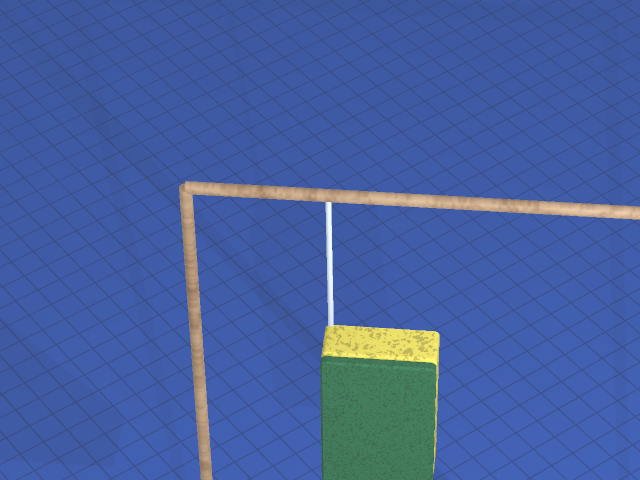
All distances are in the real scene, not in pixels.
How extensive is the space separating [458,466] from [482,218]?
233 millimetres

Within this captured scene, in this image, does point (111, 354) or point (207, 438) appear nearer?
point (207, 438)

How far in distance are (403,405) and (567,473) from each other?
320 millimetres

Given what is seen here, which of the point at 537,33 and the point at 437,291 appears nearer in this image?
the point at 437,291

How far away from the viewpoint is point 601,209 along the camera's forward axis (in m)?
1.195

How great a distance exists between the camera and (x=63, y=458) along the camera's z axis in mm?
1575

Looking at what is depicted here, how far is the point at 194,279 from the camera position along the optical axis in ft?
4.115

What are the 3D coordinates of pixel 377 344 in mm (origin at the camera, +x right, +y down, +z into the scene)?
(29, 53, 1259)

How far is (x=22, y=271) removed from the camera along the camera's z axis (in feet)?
5.586

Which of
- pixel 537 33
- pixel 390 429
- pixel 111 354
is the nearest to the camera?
pixel 390 429

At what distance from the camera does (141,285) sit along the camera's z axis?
66.55 inches

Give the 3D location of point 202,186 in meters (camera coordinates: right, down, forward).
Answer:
(-0.057, -0.026, 1.213)

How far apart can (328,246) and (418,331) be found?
7.2cm

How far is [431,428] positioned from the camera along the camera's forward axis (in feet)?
4.181

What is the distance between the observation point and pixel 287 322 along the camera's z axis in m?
1.661

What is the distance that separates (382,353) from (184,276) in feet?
1.509

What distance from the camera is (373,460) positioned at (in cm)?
129.5

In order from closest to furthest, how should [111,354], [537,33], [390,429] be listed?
[390,429] → [111,354] → [537,33]

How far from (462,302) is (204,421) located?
38.5 cm

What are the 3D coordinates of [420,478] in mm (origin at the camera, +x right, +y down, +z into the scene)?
(52, 124, 1301)

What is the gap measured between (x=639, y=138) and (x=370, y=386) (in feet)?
1.942

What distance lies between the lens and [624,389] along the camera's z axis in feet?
5.284

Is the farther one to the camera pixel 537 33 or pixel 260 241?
pixel 537 33
